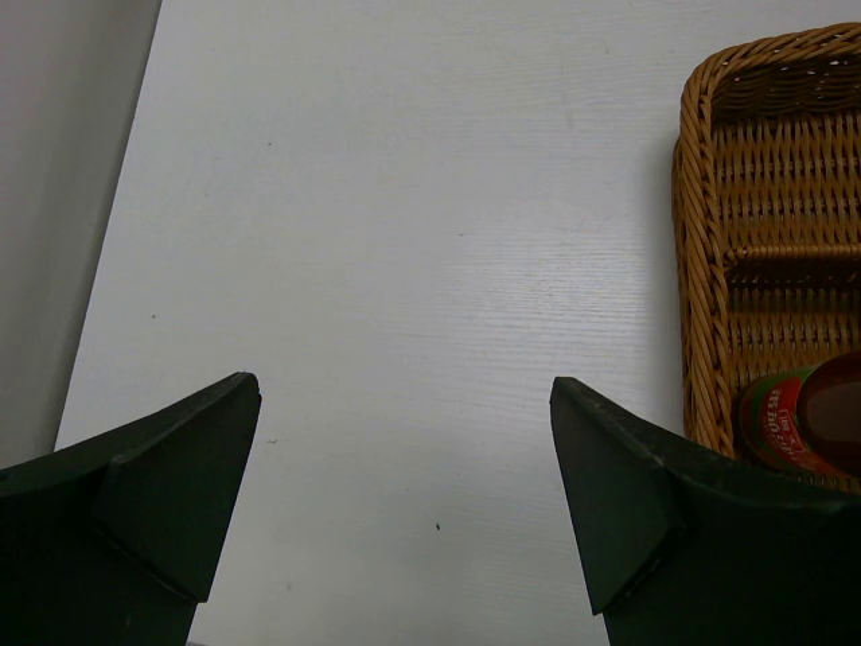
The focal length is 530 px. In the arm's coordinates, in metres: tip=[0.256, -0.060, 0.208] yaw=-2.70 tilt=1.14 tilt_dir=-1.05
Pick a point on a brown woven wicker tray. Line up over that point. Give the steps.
Brown woven wicker tray: at (767, 174)
Going straight down, the gripper lands at: (468, 430)
Error right in the image ≈ 0.190 m
Error up in the image ≈ 0.154 m
Image right, in the arm's axes = (cos(yaw), sin(yaw)) = (cos(-2.70), sin(-2.70)) = (-0.904, -0.427)
Image up, in the arm's axes = (-sin(yaw), cos(yaw)) = (0.427, -0.904)
Move = error right × image right + error up × image up = 0.190 × (-0.904, -0.427) + 0.154 × (0.427, -0.904) = (-0.106, -0.220) m
Goal = tip + move = (0.256, -0.060) + (-0.106, -0.220) = (0.150, -0.280) m
Length of the move = √((-0.106)² + (-0.220)²) = 0.244 m
Lined up before moving (within 0.02 m)? 0.244 ≥ 0.02, so no
